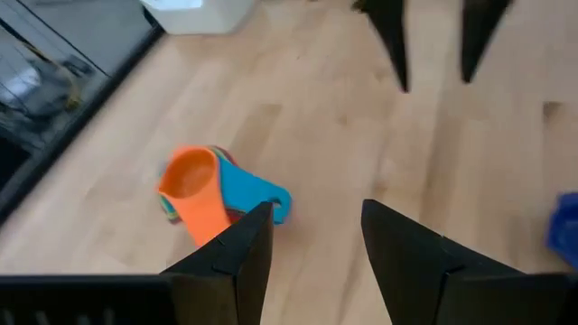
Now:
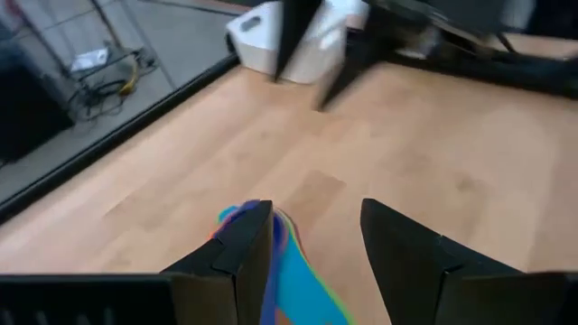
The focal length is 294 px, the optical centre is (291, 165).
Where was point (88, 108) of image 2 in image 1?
[39, 134]
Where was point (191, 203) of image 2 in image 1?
[156, 165]
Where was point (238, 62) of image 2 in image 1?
[163, 31]
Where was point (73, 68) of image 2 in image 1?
[7, 98]
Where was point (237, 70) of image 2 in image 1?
[164, 40]
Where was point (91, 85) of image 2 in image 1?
[34, 110]
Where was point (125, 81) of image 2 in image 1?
[67, 95]
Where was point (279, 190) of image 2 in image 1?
[227, 131]
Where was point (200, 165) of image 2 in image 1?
[154, 132]
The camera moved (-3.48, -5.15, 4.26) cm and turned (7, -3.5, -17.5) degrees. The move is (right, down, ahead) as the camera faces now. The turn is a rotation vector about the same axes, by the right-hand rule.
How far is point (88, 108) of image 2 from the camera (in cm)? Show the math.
Same point in image 1: (39, 134)
Lens distortion: small
Corrected for the turn = (39, 134) rotated by (-7, 3.5, 17.5) degrees = (87, 103)
Disparity in y = 103 − 108 = -5 px, too small to triangulate
Estimated depth ≈ 226.4 cm
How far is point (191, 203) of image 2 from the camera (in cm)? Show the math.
Same point in image 1: (156, 165)
Lens distortion: small
Corrected for the turn = (156, 165) rotated by (-7, 3.5, 17.5) degrees = (178, 163)
Disparity in y = 163 − 203 = -40 px
Pixels from centre = 163 − 165 = -2 px
Depth = (focal length × move down − pixels from centre × move ahead) / disparity = (294 × (-5.15) − (-2) × 4.26) / (-40) = (-1514.1 − (-8.52)) / (-40) = -1505.58 / (-40) = 37.6 cm
